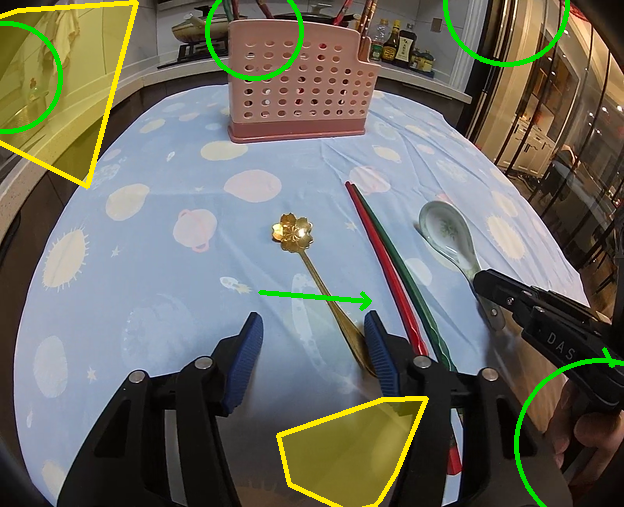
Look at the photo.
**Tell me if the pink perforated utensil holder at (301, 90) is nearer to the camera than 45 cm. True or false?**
true

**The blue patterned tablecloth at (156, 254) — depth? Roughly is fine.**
~14 cm

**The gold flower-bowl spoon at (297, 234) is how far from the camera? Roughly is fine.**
~16 cm

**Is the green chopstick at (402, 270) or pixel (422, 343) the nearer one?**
pixel (422, 343)

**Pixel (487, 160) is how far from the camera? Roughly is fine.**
~36 cm

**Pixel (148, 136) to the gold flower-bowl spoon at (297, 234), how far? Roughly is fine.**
~29 cm

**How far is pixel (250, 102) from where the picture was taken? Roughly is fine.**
~22 cm

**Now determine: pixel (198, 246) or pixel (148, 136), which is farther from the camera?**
pixel (148, 136)

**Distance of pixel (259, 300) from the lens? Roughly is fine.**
~13 cm

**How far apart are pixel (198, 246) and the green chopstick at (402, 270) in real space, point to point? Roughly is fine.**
~14 cm

